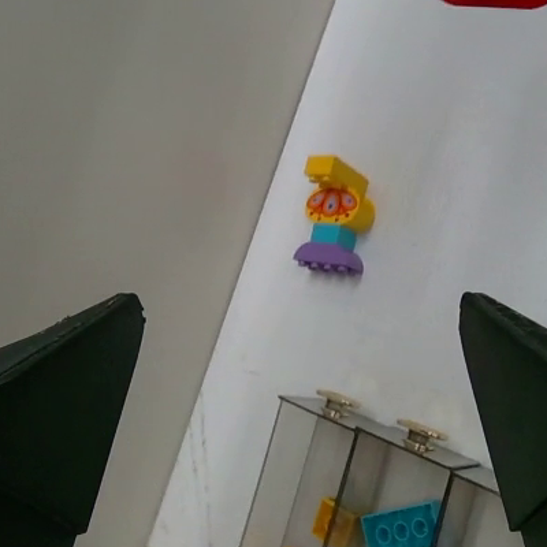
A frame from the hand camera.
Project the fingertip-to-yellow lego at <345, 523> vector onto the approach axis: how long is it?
The yellow lego at <345, 523> is 1.7 cm ahead.

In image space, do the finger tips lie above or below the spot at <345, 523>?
The finger tips appear above the spot at <345, 523> in the picture.

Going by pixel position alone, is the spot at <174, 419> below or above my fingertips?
The spot at <174, 419> appears below the fingertips in the camera image.

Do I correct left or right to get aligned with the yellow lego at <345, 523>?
Right for the yellow lego at <345, 523>.

